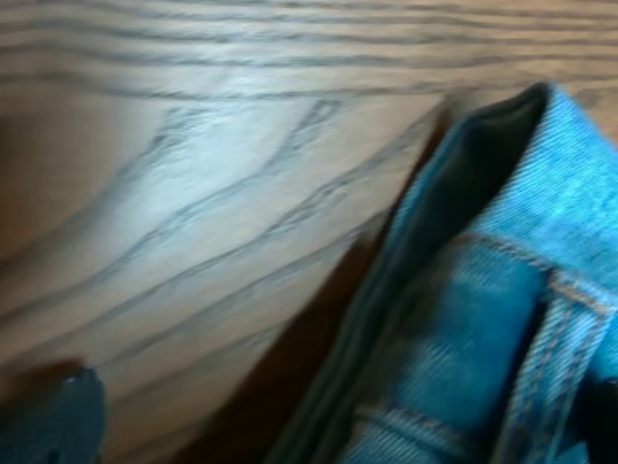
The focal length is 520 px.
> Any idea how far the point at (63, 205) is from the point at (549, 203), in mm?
93 mm
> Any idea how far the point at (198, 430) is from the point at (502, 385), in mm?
63 mm
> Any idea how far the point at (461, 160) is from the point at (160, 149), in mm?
67 mm
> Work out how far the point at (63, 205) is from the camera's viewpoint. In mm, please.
Somewhere near 96 mm.
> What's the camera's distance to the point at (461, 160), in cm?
12.1 cm or so.
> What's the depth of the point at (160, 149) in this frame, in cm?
Its depth is about 10.1 cm.
